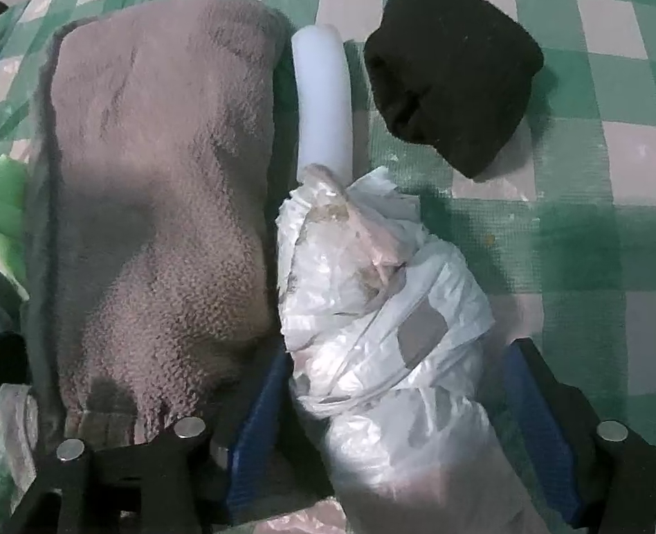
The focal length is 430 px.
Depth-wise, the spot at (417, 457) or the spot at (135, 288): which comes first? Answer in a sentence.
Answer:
The nearer to the camera, of the spot at (417, 457) and the spot at (135, 288), is the spot at (417, 457).
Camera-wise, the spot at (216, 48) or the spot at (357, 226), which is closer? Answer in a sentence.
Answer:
Of the spot at (357, 226) and the spot at (216, 48), the one nearer the lens is the spot at (357, 226).
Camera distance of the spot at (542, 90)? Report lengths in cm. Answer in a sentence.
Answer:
In this image, the depth of the spot at (542, 90) is roughly 14 cm.
